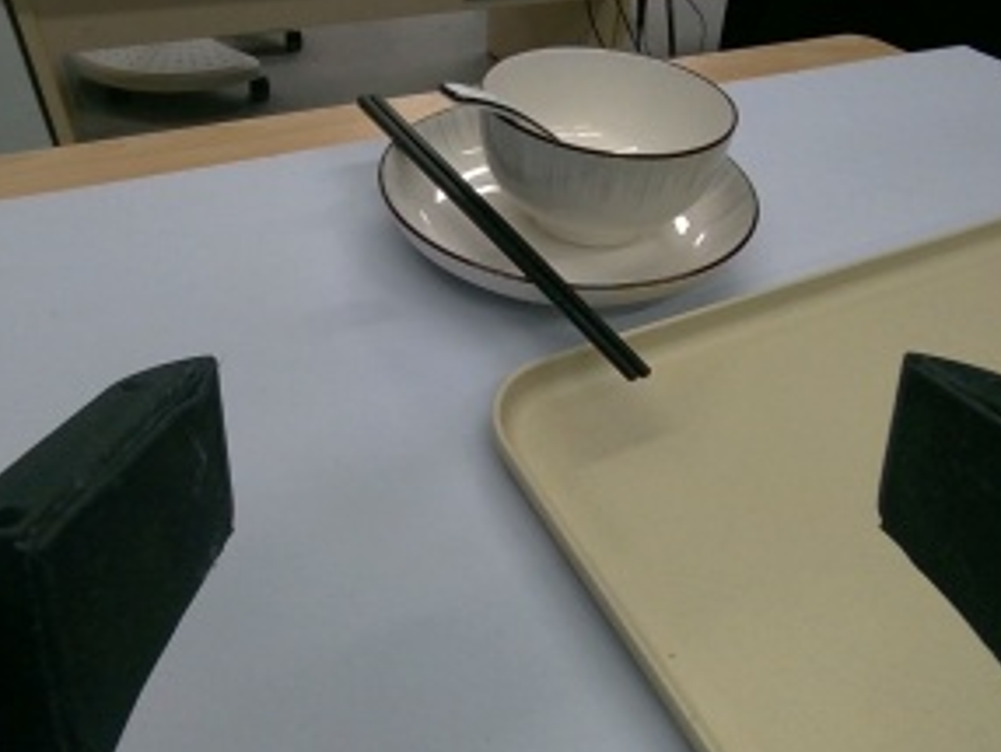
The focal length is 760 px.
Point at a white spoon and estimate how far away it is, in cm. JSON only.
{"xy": [463, 92], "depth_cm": 29.3}
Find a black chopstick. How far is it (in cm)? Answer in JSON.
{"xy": [603, 330], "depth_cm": 27.0}
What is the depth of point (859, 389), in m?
0.306
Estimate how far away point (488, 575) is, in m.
0.235
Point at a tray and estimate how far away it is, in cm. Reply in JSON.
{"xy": [694, 473], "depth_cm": 26.8}
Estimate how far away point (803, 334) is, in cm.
33.0
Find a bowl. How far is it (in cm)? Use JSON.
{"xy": [638, 117], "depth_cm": 37.5}
